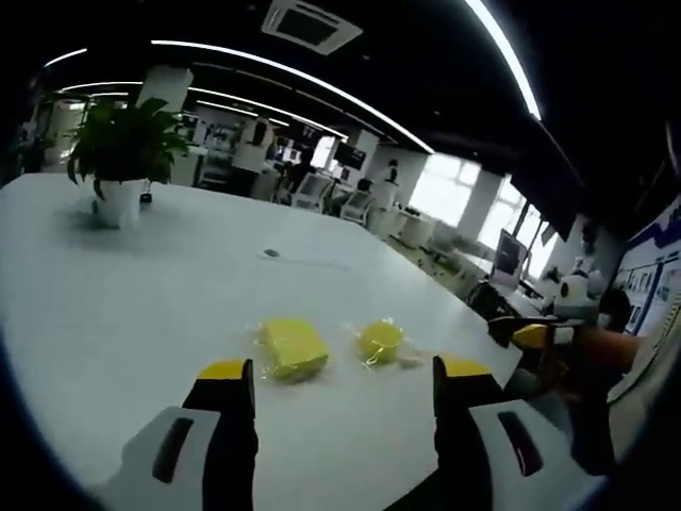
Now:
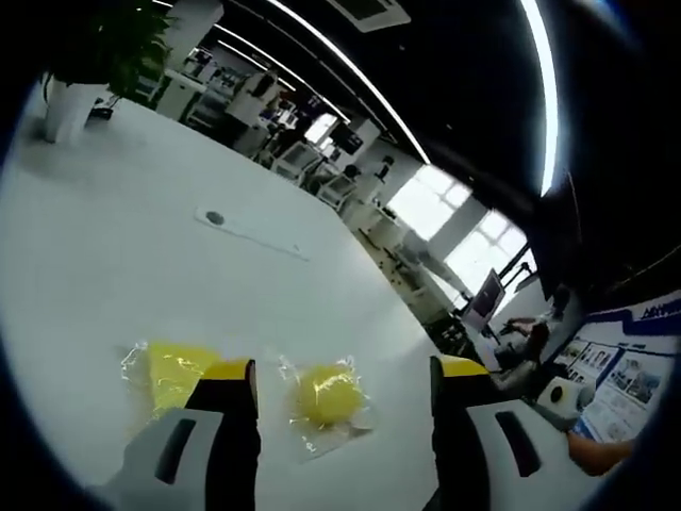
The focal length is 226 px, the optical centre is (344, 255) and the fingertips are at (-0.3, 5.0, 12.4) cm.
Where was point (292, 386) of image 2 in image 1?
[353, 338]
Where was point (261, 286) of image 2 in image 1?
[320, 289]
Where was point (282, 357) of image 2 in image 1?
[346, 324]
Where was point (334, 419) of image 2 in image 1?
[386, 356]
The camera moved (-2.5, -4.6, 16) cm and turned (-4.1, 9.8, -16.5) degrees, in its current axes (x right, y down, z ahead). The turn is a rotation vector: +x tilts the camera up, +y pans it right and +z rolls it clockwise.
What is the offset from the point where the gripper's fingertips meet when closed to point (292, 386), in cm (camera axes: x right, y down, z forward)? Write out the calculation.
Match in image 1: (353, 338)
Lens distortion: too large to triangulate
Estimated depth ~ 24.0 cm
Right of the camera ~ -6.5 cm
Down from the camera ~ 16.3 cm
Offset = (right, down, depth) - fingertips = (-6.5, 16.3, 24.0) - (-0.3, 5.0, 12.4) = (-6.2, 11.3, 11.6) cm
Between the fingers? no
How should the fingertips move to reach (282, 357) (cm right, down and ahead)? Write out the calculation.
Match in image 1: (346, 324)
Lens distortion: too large to triangulate
Estimated depth ~ 26.9 cm
Right of the camera ~ -8.3 cm
Down from the camera ~ 13.5 cm
Offset = (right, down, depth) - fingertips = (-8.3, 13.5, 26.9) - (-0.3, 5.0, 12.4) = (-8.0, 8.5, 14.5) cm
Between the fingers? no
